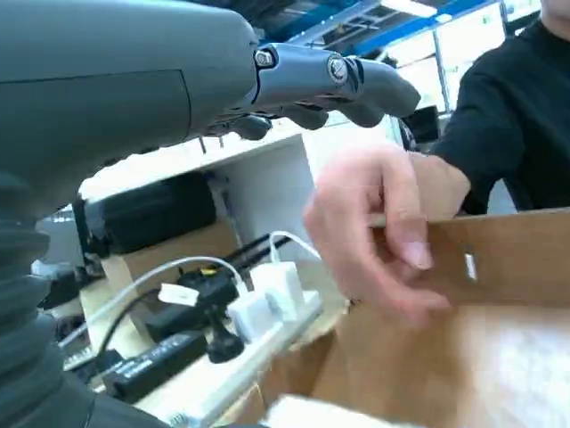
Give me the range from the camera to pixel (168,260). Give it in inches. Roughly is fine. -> 29 inches
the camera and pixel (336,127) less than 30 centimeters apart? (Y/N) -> N
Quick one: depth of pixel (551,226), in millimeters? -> 217 millimeters
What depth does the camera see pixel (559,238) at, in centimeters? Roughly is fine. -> 22 centimeters
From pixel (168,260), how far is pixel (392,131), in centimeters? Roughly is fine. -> 46 centimeters
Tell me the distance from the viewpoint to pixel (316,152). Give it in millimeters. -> 458 millimeters
